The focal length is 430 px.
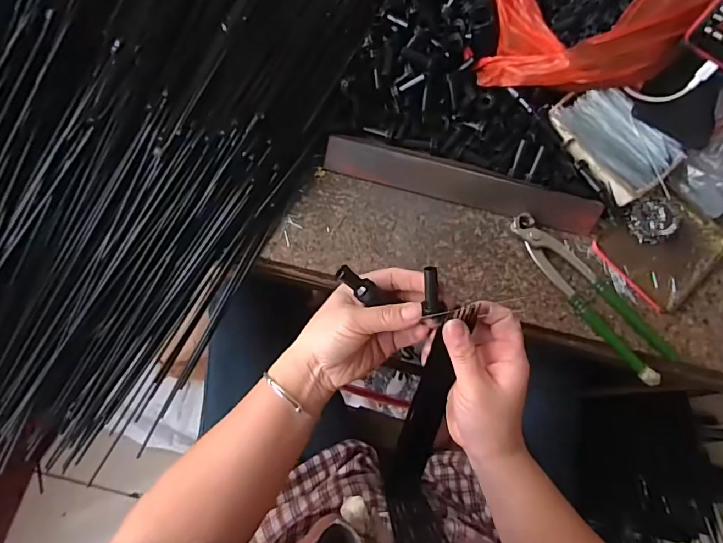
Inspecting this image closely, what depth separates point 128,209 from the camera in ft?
1.300

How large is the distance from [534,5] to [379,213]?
0.819ft

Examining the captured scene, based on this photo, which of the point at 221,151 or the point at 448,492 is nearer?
the point at 221,151

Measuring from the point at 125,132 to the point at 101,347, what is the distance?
0.641ft

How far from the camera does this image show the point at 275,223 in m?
0.440

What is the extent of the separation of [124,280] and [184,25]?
253 millimetres

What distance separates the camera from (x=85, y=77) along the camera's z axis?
0.393m

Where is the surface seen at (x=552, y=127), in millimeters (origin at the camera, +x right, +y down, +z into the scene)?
(201, -152, 457)

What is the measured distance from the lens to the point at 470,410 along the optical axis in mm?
308

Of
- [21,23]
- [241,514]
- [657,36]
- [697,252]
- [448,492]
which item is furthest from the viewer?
[448,492]

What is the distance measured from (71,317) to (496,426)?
0.363m

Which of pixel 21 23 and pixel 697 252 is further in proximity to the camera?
pixel 697 252

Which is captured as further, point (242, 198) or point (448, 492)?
point (448, 492)

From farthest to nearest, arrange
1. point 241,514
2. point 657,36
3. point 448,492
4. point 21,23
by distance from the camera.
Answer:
1. point 448,492
2. point 657,36
3. point 21,23
4. point 241,514

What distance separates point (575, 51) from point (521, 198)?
5.59 inches

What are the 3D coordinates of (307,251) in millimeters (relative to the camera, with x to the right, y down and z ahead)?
(-54, -20, 434)

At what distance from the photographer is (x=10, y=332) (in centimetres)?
36.8

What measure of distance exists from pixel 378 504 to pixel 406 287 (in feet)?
0.704

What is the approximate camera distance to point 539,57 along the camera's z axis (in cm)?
42.7

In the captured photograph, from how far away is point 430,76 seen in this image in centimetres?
45.8

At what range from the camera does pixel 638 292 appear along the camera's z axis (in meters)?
0.440

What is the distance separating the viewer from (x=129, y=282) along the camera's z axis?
392 mm

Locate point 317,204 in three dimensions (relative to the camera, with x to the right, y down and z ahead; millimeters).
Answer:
(-45, -69, 447)
